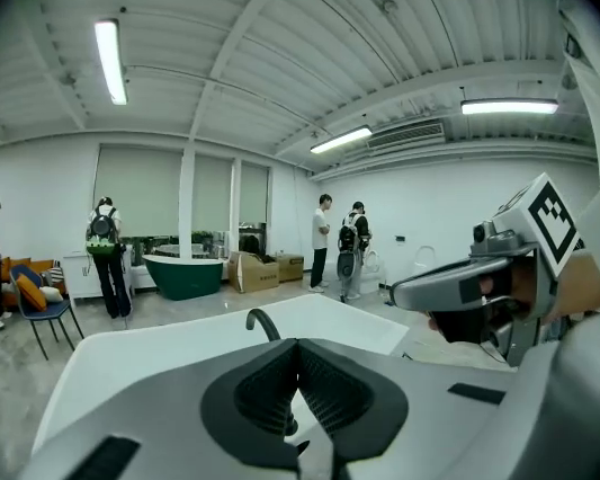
Estimate the true distance between the spot at column 338, row 320 and the spot at column 189, row 230. Use m. 2.79 m.
What's farther from the viewpoint: the spot at column 189, row 230 or the spot at column 272, row 216? The spot at column 272, row 216.
What depth does the camera see the spot at column 139, row 286 at in m? 1.99 m.
Which is at a greater distance from the camera, the spot at column 277, row 179 or the spot at column 157, row 201? The spot at column 277, row 179.
The spot at column 338, row 320 — depth in m? 1.01 m.
